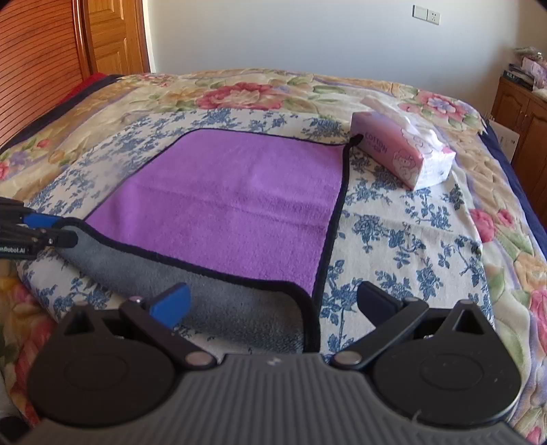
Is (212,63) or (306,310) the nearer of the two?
(306,310)

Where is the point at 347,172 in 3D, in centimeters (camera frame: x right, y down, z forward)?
(9.7, -6.8, 32.3)

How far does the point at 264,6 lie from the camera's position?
45.17 inches

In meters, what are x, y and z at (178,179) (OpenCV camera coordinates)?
(-0.126, -0.058, 0.311)

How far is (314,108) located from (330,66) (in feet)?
3.496

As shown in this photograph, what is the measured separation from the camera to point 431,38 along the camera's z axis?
3.205 ft

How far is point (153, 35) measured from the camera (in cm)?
140.1

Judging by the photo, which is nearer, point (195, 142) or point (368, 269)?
point (368, 269)

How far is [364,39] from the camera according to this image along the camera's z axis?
1.150 m

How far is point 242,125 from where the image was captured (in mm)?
455

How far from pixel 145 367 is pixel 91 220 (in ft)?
0.939

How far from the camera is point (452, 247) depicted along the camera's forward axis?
235 mm

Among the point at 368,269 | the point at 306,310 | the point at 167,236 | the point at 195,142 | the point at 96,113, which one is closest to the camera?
the point at 306,310

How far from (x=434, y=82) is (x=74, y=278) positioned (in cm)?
180.7

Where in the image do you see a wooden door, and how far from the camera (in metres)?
(113, 35), 1.092 metres

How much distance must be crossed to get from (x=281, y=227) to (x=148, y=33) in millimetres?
2109

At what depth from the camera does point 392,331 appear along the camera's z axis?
0.218 feet

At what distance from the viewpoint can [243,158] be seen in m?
0.351
